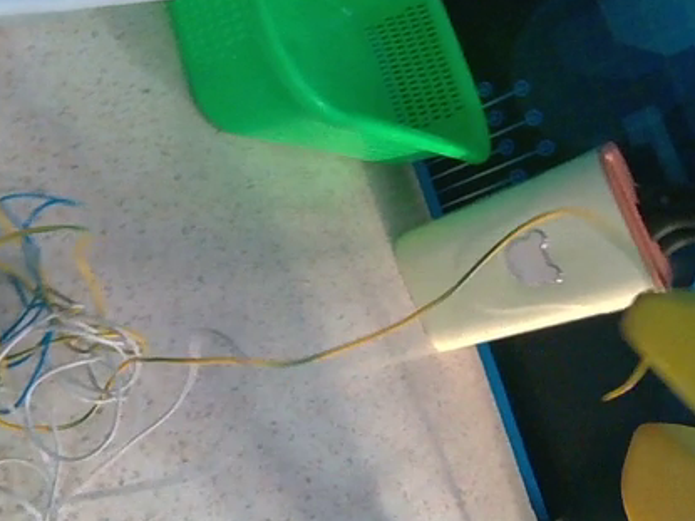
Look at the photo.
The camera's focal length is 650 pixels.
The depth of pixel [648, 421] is 27.3 in.
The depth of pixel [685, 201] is 22.5 in.
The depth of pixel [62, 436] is 11.3 in.
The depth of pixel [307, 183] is 21.1 in.
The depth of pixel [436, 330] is 24.5 in.
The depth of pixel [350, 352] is 19.9 in.
